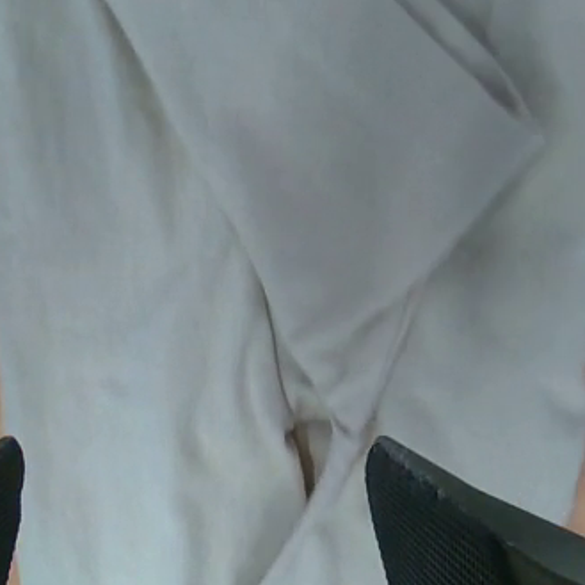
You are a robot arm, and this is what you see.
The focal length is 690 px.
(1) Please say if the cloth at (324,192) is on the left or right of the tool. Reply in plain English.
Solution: That's right.
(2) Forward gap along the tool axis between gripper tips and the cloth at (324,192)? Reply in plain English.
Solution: Something like 9.4 cm.
